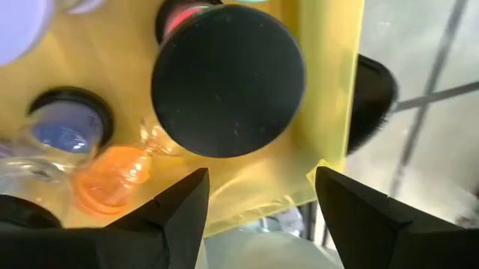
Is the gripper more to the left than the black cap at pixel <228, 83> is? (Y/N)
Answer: N
